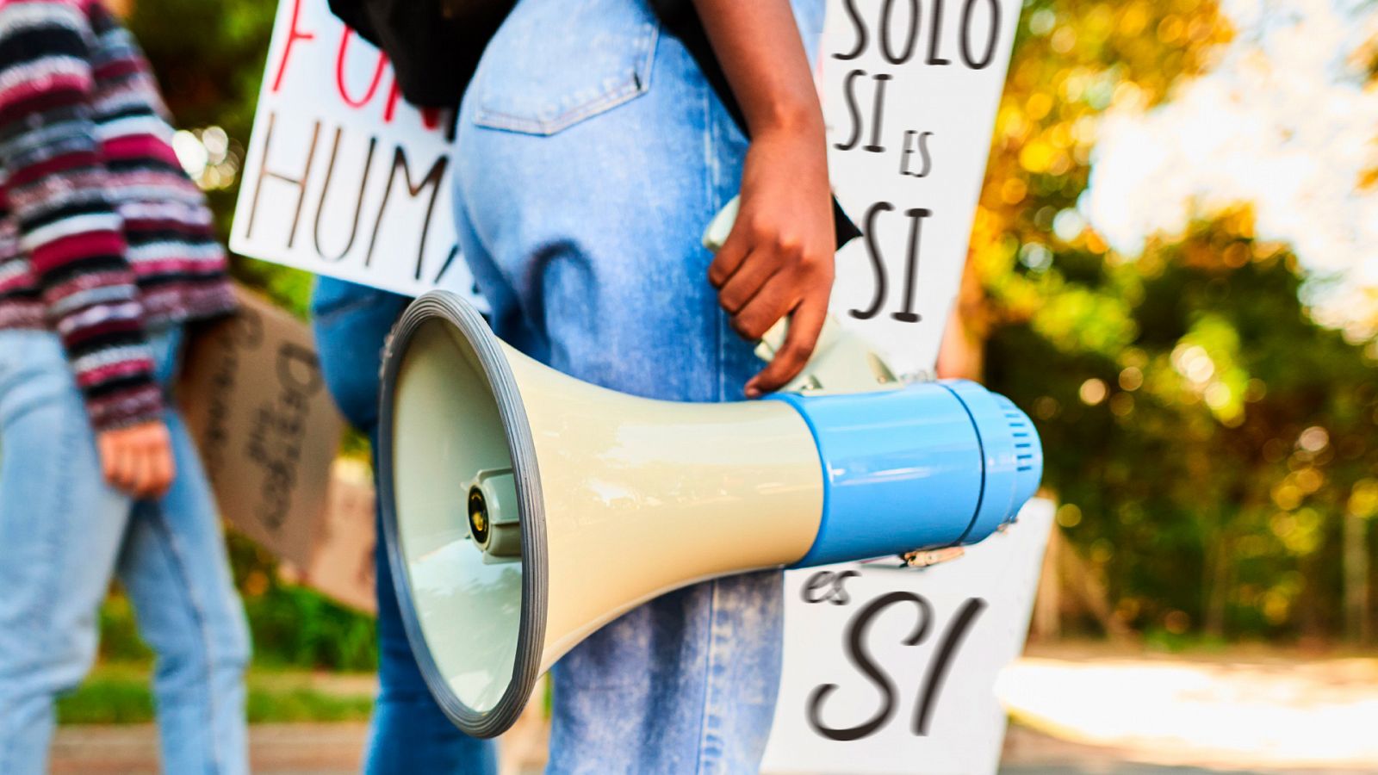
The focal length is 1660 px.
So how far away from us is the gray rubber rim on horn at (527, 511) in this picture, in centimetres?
80.3

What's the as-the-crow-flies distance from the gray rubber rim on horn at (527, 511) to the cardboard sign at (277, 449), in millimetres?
952

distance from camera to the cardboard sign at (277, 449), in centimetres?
169.3

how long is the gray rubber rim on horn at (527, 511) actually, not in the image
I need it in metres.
0.221

